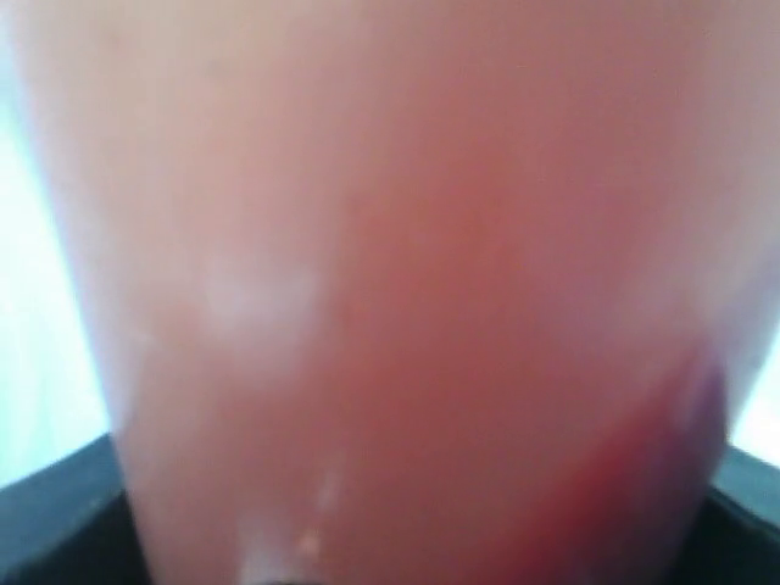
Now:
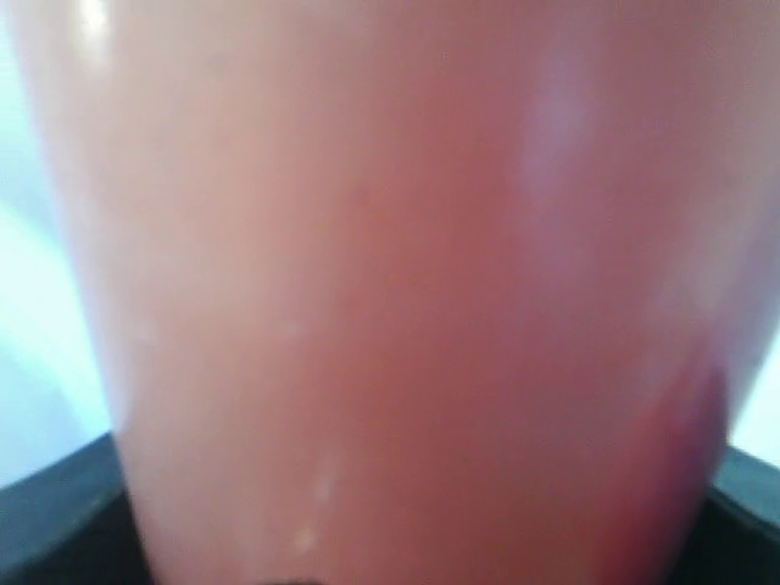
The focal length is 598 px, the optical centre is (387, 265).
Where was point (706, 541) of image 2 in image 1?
on the gripper
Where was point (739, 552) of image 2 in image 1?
on the gripper
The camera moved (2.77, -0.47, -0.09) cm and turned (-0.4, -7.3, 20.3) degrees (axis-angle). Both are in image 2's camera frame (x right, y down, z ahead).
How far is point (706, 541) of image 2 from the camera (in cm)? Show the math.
Match in image 1: it moves with the camera, so can't triangulate
Depth by eye ≈ 7.8 cm
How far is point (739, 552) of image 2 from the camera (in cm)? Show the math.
Match in image 1: it moves with the camera, so can't triangulate
Depth by eye ≈ 7.2 cm
